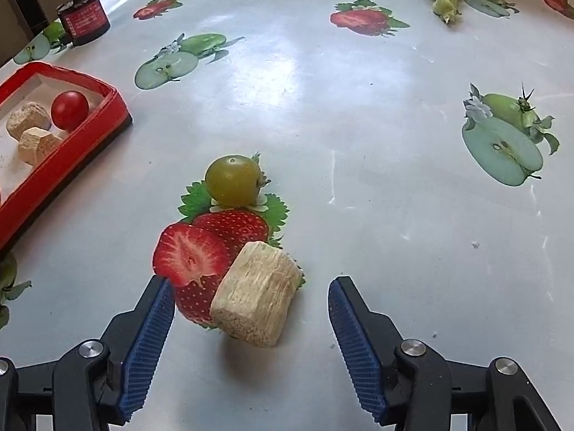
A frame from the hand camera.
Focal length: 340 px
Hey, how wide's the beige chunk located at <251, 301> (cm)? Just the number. 2.7
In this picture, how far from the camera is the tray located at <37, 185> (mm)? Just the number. 182
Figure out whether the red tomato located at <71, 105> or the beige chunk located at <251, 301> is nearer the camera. beige chunk
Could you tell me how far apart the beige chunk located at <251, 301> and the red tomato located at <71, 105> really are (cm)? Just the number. 20.5
